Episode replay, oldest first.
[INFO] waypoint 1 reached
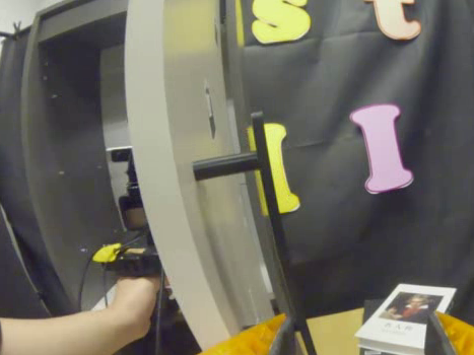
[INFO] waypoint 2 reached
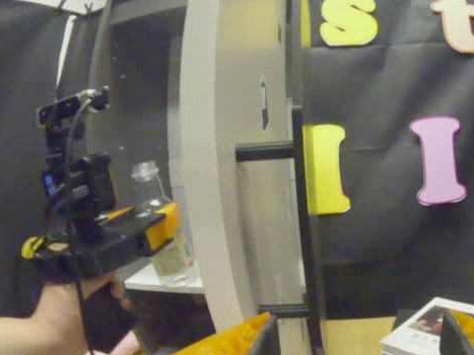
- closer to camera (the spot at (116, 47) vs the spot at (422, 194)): The spot at (116, 47)
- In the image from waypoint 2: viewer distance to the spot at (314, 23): 962 mm
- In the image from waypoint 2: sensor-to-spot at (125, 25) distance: 577 mm
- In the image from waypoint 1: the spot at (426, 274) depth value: 835 mm
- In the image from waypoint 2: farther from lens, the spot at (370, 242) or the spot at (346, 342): The spot at (370, 242)
